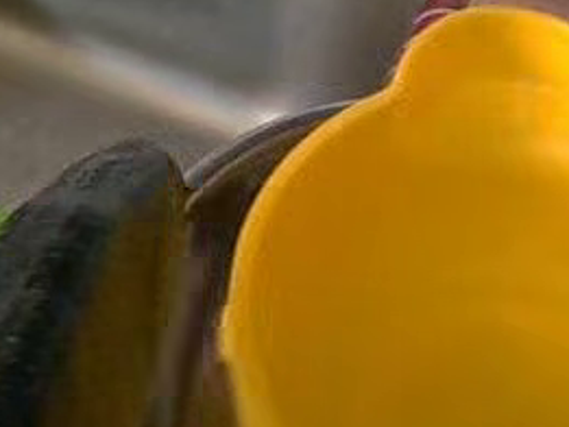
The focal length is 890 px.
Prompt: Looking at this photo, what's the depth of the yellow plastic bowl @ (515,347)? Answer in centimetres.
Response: Roughly 17.3 cm

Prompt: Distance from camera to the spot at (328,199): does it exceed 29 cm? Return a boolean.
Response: False

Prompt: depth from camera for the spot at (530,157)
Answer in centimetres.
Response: Roughly 17.5 cm

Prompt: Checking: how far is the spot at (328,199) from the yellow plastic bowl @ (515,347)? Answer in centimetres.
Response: Roughly 5.5 cm

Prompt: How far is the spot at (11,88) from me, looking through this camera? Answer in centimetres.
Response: Roughly 45.1 cm

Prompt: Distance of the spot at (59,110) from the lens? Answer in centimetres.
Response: Roughly 44.6 cm

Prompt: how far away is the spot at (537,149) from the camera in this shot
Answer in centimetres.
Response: Roughly 17.5 cm

